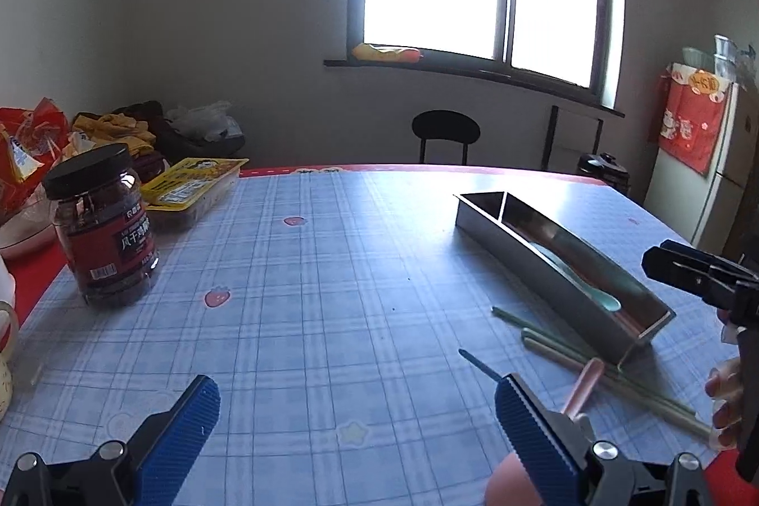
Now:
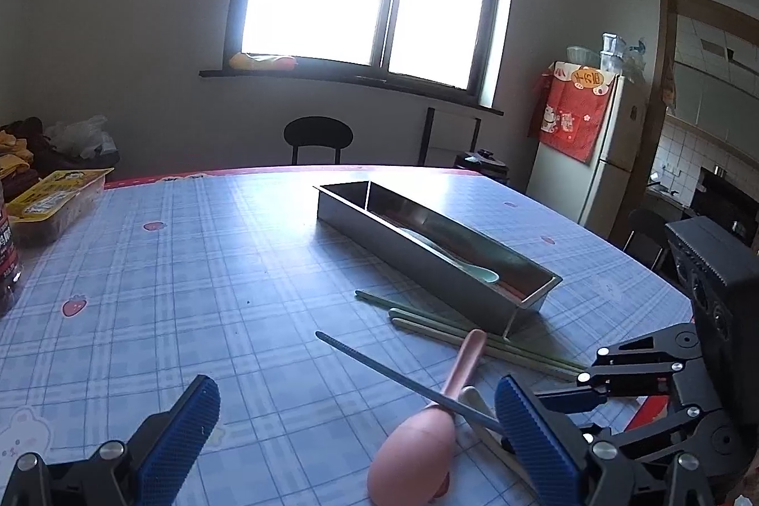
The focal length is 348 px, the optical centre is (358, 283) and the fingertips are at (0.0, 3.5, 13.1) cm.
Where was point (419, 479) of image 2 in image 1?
[526, 492]
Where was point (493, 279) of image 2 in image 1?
[615, 307]
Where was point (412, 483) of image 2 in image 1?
[520, 495]
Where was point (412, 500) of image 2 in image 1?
out of view
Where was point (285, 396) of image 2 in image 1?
[425, 404]
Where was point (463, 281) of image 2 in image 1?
[588, 307]
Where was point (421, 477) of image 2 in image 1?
[532, 491]
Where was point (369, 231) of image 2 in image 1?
[505, 245]
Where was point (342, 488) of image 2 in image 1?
[463, 492]
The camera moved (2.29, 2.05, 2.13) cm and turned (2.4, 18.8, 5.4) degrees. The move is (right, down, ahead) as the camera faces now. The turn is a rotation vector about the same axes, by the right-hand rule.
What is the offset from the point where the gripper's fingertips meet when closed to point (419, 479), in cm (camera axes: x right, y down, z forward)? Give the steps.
Match in image 1: (526, 492)
Lens distortion: too large to triangulate
Estimated depth ≈ 14.4 cm
Right of the camera ≈ 2.9 cm
Down from the camera ≈ 9.3 cm
Offset = (right, down, depth) − fingertips = (2.9, 9.3, 14.4) − (0.0, 3.5, 13.1) = (2.9, 5.8, 1.3) cm
Would closing now pinch that exact spot? no
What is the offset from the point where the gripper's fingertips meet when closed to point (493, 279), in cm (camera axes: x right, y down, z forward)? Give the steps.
Match in image 1: (615, 307)
Lens distortion: too large to triangulate
Estimated depth ≈ 30.6 cm
Right of the camera ≈ 12.6 cm
Down from the camera ≈ -0.4 cm
Offset = (right, down, depth) − fingertips = (12.6, -0.4, 30.6) − (0.0, 3.5, 13.1) = (12.6, -3.9, 17.5) cm
Would closing now pinch that exact spot? no
